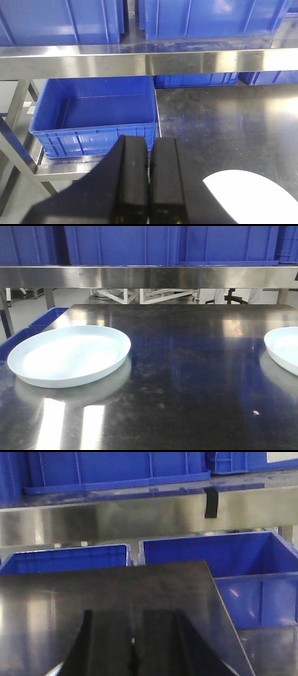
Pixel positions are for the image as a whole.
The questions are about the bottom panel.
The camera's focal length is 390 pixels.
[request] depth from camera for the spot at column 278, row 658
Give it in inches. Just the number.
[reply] 42.6
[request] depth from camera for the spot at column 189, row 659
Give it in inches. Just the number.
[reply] 3.8
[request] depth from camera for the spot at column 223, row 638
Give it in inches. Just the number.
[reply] 16.8
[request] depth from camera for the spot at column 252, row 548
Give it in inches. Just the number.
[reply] 59.1
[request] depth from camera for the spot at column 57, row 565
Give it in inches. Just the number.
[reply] 56.4
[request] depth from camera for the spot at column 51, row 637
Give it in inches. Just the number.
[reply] 17.6
